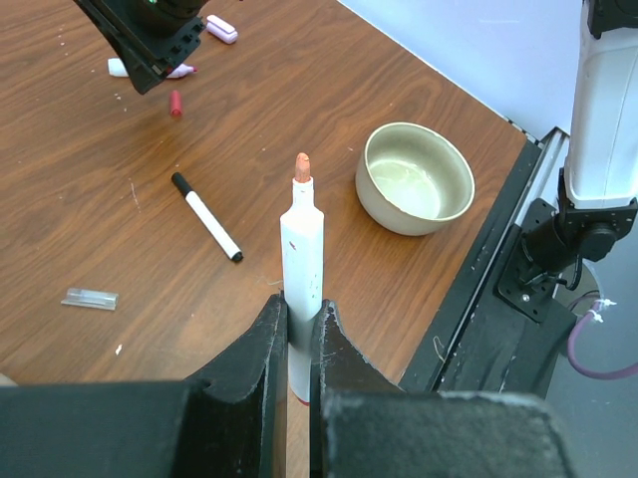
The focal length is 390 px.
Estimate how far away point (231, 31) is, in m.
0.547
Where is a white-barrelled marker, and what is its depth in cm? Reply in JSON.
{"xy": [300, 250], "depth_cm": 11.3}
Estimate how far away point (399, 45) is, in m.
0.683
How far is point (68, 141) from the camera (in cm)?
41.4
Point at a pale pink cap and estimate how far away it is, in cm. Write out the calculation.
Position in the image: (221, 30)
Edge pixels: (207, 20), (236, 39)
Size in pixels = √((236 - 207)² + (39 - 20)²) = 35 px
True size ≈ 4.8 cm
Depth = focal length · true size / size in pixels = 390 · 4.8 / 35 = 53.5 cm
